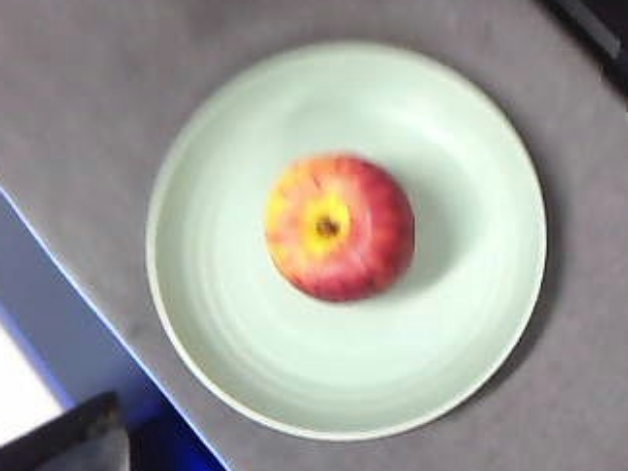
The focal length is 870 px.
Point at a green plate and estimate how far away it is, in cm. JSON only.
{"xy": [439, 349], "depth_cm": 43.3}
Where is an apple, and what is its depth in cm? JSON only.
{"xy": [338, 227], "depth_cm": 39.0}
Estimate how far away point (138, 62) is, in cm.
48.1
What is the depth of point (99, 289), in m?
0.453
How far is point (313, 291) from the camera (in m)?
0.395
